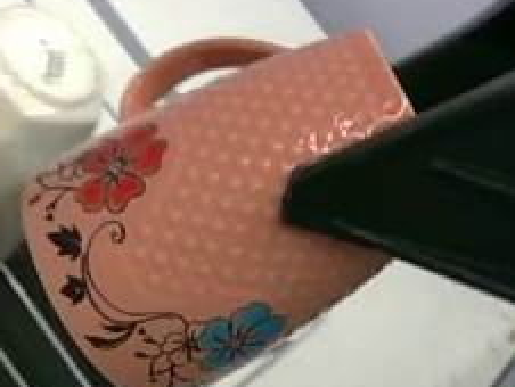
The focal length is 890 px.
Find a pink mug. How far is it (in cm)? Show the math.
Location: (206, 221)
Endpoints: (51, 300), (401, 90)
Span in the image = √((401 − 51)² + (300 − 90)²) = 408 px
Actual span ≈ 10.4 cm
Distance from the camera = focal length × actual span ÷ span in the image = 890 × 10.4 ÷ 408 = 22.7 cm
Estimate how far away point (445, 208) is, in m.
0.21
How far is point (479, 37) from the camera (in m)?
0.27
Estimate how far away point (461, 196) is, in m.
0.21
